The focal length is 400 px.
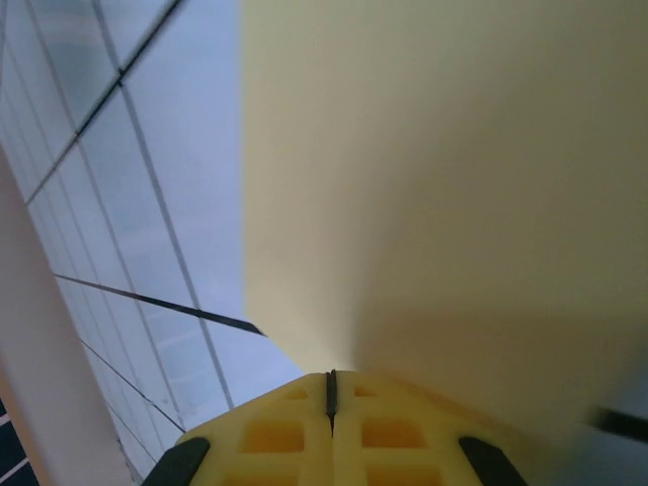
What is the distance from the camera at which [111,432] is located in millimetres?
638

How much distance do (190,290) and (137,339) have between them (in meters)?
0.147

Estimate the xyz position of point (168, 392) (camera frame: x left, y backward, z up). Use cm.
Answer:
(10.4, -26.8, -9.8)

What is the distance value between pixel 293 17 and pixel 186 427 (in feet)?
0.851

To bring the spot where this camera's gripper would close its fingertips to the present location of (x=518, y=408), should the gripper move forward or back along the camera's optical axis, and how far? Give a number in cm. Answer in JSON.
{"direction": "back", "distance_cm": 2.3}

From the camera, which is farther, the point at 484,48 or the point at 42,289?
the point at 42,289

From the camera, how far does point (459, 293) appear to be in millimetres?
72

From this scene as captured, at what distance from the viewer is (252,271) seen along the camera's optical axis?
4.96 inches

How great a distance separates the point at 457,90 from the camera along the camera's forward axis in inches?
2.38

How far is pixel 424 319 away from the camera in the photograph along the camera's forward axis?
80mm

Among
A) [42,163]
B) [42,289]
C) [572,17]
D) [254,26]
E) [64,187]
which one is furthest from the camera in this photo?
[42,289]

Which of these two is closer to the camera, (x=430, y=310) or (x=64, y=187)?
(x=430, y=310)

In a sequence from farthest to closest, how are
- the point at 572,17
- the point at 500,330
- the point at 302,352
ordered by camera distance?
the point at 302,352, the point at 500,330, the point at 572,17

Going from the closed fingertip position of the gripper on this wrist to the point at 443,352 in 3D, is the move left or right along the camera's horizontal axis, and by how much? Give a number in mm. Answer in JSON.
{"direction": "right", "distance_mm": 22}

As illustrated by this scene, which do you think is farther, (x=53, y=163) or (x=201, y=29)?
(x=53, y=163)

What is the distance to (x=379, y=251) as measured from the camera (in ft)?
0.272

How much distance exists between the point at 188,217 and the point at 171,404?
7.05 inches

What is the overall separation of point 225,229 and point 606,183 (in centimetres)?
10.6

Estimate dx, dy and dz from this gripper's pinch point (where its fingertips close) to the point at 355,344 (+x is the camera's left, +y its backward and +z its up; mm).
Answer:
(-6, -6, 10)

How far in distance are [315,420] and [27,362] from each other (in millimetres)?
669

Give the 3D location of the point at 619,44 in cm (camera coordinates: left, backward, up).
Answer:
(-3.4, -4.5, 2.3)

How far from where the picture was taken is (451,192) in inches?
2.62

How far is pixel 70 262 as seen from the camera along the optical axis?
410 mm

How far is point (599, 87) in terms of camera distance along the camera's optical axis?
48 millimetres

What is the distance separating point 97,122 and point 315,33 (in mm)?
162

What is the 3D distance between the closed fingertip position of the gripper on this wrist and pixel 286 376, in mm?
43

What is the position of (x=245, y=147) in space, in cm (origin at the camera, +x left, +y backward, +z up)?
(2.1, -10.7, 2.7)
